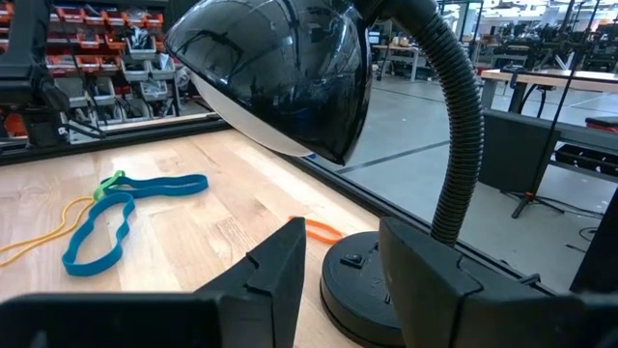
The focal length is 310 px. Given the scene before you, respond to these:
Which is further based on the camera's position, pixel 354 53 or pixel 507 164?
pixel 507 164

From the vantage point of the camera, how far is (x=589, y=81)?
183.2cm

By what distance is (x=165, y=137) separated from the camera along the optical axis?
676 millimetres

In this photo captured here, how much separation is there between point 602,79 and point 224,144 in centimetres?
231.6

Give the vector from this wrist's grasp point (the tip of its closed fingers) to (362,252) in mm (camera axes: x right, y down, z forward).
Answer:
(41, 57, 197)

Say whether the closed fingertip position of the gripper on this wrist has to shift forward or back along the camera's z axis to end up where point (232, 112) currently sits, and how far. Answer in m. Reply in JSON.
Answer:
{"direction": "forward", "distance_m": 0.058}

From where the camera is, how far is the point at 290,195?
1.533 feet

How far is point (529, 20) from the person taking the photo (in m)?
3.612

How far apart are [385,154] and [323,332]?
2.763 metres

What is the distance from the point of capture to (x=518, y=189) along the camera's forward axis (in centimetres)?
227.8

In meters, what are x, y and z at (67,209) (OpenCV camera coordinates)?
(-0.326, 0.045, 0.414)

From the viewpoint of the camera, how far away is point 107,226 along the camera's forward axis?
1.251 feet

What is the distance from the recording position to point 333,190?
0.483 meters

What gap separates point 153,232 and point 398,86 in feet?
18.988

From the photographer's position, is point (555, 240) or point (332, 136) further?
point (555, 240)

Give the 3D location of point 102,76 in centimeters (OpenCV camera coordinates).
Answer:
(-124.7, -59.3, 185.7)

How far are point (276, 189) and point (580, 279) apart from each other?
1729mm

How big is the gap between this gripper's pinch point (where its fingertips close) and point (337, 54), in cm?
10.7

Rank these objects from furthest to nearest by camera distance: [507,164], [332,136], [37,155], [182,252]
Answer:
1. [507,164]
2. [37,155]
3. [182,252]
4. [332,136]

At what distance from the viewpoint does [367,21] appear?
0.178 m

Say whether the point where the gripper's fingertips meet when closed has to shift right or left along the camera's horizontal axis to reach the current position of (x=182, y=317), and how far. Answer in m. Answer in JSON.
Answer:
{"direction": "left", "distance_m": 0.025}

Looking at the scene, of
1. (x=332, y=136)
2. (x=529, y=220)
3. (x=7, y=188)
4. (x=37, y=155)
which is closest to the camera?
(x=332, y=136)

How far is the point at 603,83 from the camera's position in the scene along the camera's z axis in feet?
5.786

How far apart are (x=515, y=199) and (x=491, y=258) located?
233.3 centimetres

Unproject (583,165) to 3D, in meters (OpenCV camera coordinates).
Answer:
(1.777, -0.065, 2.010)

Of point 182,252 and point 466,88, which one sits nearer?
point 466,88

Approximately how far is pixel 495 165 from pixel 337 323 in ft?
8.340
